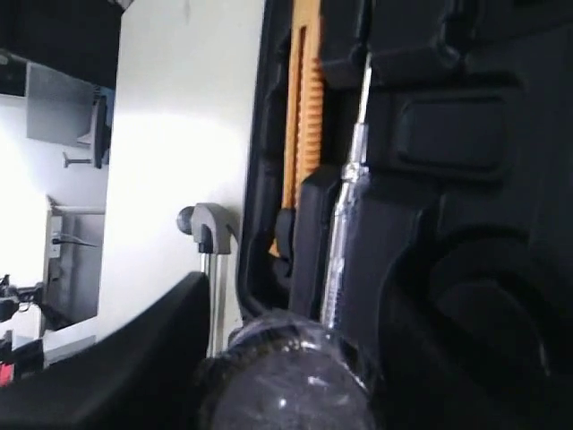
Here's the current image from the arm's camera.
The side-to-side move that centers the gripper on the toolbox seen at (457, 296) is 4.4cm to the right.
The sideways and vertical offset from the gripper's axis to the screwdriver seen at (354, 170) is 2.4cm to the right and 2.7cm up.
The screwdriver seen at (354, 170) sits 6.4cm from the gripper's fingertips.
